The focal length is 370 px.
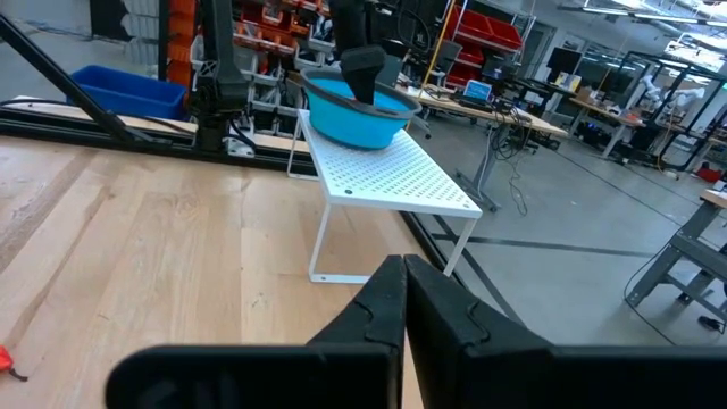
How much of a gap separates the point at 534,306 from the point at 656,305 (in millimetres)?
1061

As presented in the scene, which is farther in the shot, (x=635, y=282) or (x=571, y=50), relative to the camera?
(x=571, y=50)

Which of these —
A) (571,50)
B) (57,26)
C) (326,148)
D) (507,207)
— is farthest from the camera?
(571,50)

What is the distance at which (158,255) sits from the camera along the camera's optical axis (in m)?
0.456

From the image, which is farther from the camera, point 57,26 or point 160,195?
point 57,26

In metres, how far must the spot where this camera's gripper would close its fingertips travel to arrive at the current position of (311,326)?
0.348

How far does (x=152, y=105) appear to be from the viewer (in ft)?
6.427

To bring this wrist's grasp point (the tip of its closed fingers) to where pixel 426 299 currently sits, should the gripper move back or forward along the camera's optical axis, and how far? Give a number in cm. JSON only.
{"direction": "back", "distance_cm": 3.2}

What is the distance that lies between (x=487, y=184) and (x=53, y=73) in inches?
136.41

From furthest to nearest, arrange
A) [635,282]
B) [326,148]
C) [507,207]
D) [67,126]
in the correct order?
[507,207] > [635,282] > [67,126] > [326,148]

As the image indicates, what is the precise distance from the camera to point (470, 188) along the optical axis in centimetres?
329.0

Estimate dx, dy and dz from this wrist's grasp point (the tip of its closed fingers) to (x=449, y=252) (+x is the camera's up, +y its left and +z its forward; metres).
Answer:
(-0.059, -0.130, 0.508)

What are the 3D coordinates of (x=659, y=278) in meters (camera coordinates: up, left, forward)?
(-0.449, -1.826, 2.258)

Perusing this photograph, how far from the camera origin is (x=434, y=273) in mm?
91

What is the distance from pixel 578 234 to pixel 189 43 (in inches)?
130.49

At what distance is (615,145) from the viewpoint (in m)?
5.703

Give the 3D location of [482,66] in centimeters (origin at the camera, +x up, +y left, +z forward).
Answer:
(174.3, -145.4, 455.2)

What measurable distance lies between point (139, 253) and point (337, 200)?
25.5 cm

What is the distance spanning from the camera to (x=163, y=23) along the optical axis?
222.9 centimetres

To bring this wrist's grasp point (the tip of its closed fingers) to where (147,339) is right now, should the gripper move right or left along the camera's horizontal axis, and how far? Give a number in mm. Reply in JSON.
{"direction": "left", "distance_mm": 224}

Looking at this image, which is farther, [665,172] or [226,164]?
[665,172]

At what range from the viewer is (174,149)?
66.7cm

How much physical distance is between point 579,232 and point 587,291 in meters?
0.983

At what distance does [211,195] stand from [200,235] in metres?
0.113

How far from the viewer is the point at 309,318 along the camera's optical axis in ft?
1.431

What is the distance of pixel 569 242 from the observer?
295.2 centimetres

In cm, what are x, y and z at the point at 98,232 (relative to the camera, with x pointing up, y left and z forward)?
(-3.3, 33.8, 46.1)
